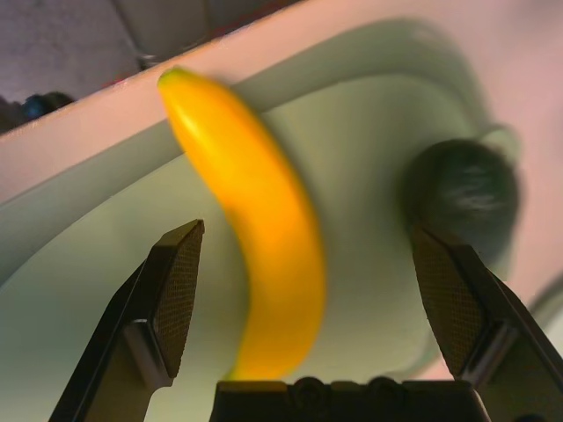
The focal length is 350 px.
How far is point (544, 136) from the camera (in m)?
0.232
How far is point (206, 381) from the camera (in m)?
0.183
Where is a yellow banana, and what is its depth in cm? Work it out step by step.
Location: (265, 255)
Opposite edges: (220, 84), (291, 372)
Size in pixels = sqrt((291 - 220)**2 + (372 - 84)**2) = 297 px
Physical size ~ 15.0 cm
Distance from the camera = focal length * physical size / size in pixels = 350 * 15.0 / 297 = 17.7 cm
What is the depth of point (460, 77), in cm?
20.0
